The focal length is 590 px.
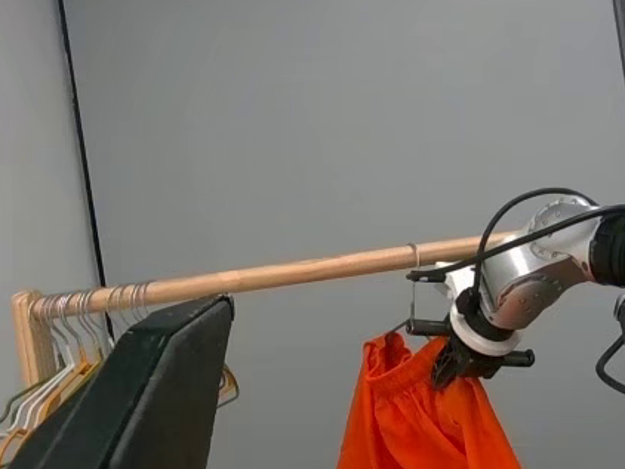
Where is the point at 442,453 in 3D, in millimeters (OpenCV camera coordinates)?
(126, 215, 550)

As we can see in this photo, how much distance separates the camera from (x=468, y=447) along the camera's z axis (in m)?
0.50

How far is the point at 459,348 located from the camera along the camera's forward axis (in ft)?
1.69

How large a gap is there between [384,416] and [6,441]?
1.181ft

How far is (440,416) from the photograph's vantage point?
0.55 metres

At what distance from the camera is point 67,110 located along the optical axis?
1436 mm

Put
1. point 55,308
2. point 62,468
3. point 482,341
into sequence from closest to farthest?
point 62,468 < point 482,341 < point 55,308

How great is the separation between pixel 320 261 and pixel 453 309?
0.15 meters

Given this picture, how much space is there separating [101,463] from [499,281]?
0.44 m

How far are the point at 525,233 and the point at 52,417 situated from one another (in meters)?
0.45

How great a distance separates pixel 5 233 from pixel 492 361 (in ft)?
3.06

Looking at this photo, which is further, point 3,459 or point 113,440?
point 3,459

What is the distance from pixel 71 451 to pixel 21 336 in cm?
68.2

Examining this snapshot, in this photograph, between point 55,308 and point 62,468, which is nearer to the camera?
point 62,468

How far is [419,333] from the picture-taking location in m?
0.55

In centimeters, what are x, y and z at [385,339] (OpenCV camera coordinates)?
(7.9, 11.4, 62.5)

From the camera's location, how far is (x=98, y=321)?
0.69m

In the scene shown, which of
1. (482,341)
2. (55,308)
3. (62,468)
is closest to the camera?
(62,468)

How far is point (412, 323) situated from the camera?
56.3cm

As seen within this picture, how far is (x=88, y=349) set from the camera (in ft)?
2.29

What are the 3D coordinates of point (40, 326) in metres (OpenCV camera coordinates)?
(-0.305, 0.105, 0.682)

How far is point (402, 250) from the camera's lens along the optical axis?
1.832 ft
